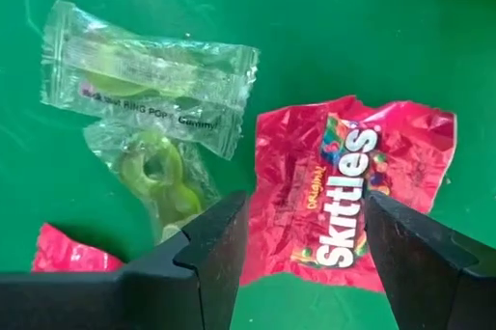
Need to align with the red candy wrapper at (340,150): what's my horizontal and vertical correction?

Right by 1.0 centimeters, then up by 1.8 centimeters

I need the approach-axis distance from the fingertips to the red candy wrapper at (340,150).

0.9 centimeters

